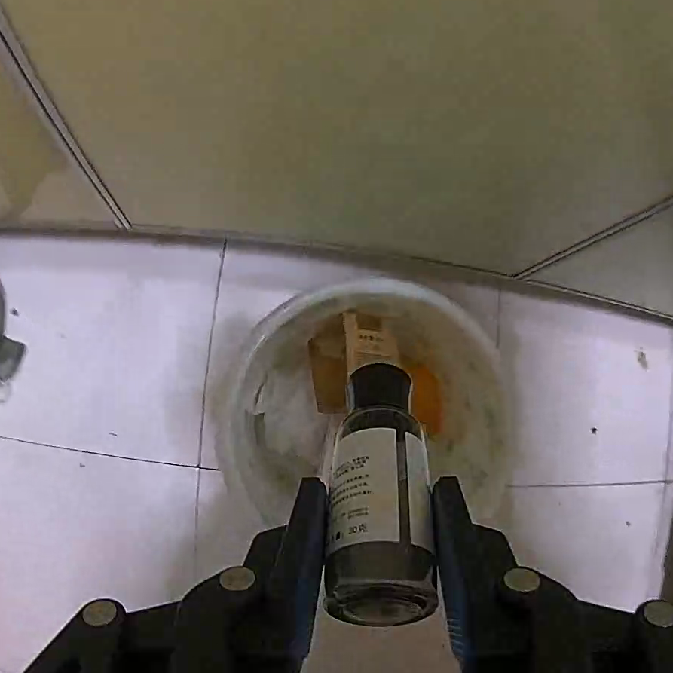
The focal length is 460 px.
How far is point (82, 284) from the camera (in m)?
0.363
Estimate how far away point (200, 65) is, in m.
0.145
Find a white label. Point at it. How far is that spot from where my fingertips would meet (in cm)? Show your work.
Where the fingertips would meet: at (379, 498), depth: about 13.1 cm
White label: at (365, 457), depth: about 10.9 cm
Ahead = object depth - fingertip depth = 10.9 - 13.1 = -2.2 cm
Right of the fingertips: about -0.3 cm
Down from the fingertips: about -1.6 cm
Distance = sqrt(ahead^2 + right^2 + down^2) = sqrt((-2.2)^2 + (-0.3)^2 + (-1.6)^2) = 2.7 cm
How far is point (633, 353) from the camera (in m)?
0.503
